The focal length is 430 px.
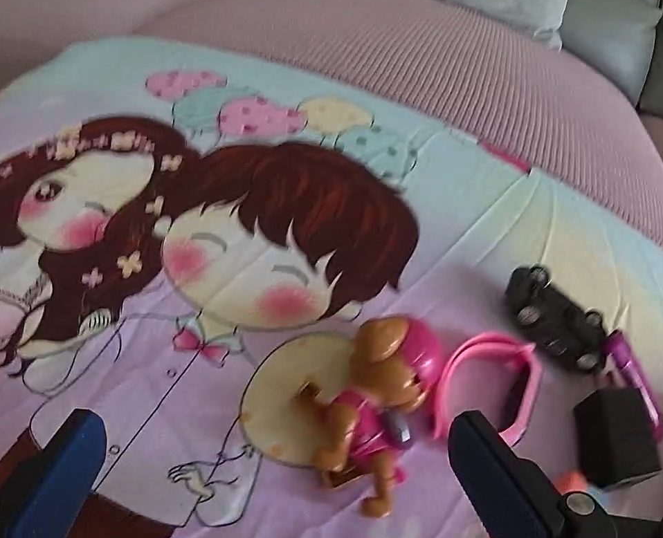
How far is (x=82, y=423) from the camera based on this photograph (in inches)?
3.51

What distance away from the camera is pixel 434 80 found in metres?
0.406

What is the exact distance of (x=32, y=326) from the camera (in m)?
0.170

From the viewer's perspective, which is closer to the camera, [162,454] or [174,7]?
[162,454]

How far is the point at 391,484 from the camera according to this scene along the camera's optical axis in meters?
0.146

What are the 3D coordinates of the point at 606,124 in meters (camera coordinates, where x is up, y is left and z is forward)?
(0.191, -0.366, 0.451)

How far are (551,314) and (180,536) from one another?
0.203 meters

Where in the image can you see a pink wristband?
[491,380]

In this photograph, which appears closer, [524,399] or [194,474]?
[194,474]

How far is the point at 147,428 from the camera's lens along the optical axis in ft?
0.512

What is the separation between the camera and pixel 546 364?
209mm

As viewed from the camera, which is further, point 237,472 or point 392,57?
point 392,57

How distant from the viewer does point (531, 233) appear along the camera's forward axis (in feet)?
0.880

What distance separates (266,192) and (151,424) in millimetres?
144

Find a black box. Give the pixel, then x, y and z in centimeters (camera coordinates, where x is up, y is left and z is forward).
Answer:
(615, 438), at (-7.8, -14.2, 16.2)

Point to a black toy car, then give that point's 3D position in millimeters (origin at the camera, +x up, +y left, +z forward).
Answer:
[553, 318], at (-24, -118, 201)

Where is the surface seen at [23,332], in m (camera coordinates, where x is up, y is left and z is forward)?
(-0.029, 0.150, 0.167)

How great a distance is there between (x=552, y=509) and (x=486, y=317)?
0.156 m

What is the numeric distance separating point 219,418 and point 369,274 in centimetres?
10.4

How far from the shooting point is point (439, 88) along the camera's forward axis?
0.398 m
